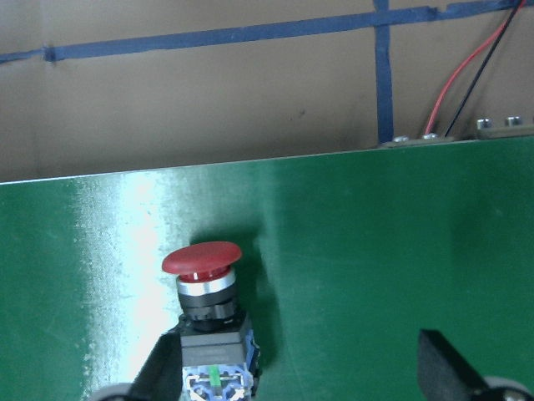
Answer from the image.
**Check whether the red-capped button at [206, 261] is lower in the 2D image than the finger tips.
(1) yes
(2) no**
(2) no

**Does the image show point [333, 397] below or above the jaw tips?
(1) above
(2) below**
(2) below

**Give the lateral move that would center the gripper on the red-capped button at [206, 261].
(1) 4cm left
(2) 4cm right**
(1) 4cm left

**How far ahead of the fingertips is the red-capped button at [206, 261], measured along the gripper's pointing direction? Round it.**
3cm

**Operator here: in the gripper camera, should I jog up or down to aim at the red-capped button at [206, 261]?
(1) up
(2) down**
(1) up

